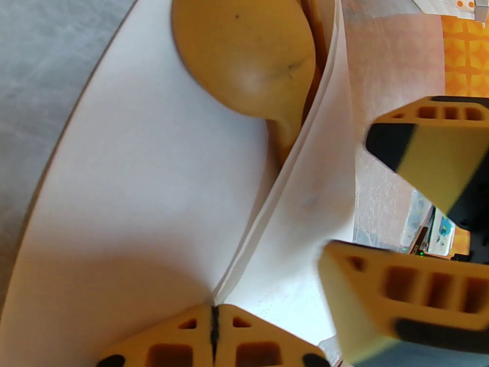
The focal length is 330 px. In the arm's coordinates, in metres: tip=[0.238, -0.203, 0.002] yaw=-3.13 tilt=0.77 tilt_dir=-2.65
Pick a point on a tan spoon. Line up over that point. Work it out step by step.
Tan spoon: at (244, 41)
Where the gripper would land: (186, 299)
Gap right in the picture ~ 0.003 m
Gap up in the picture ~ 0.073 m
Picture right, in the arm's axes = (cos(yaw), sin(yaw)) = (cos(-3.13), sin(-3.13)) = (-1.000, -0.012)
Picture up, in the arm's axes = (-sin(yaw), cos(yaw)) = (0.012, -1.000)
Move = gap right * picture right + gap up * picture up = 0.003 * (-1.000, -0.012) + 0.073 * (0.012, -1.000) = (-0.002, -0.073) m
Target = tip + move = (0.238, -0.203) + (-0.002, -0.073) = (0.236, -0.276) m
Length of the move = sqrt((-0.002)**2 + (-0.073)**2) = 0.073 m
Lined up before the move (within 0.02 m)? 0.073 >= 0.02, so no
